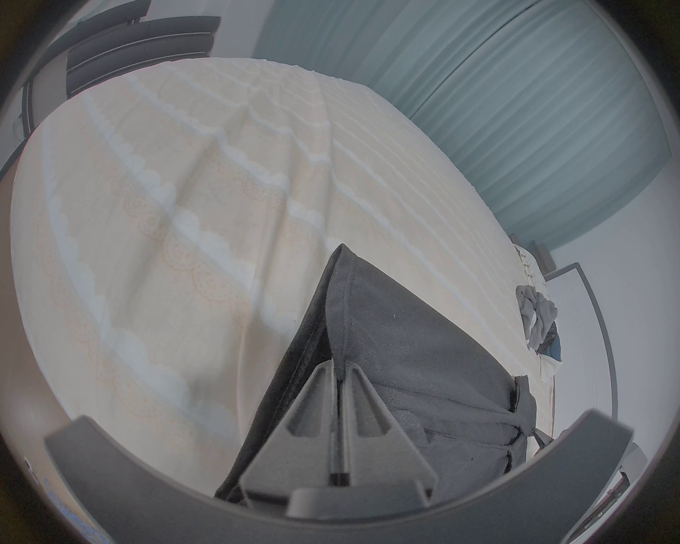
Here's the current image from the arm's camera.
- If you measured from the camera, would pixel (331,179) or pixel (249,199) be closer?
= pixel (249,199)
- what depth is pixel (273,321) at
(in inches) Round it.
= 4
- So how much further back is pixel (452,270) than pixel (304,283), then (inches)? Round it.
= 5
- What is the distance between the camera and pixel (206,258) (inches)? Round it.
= 4
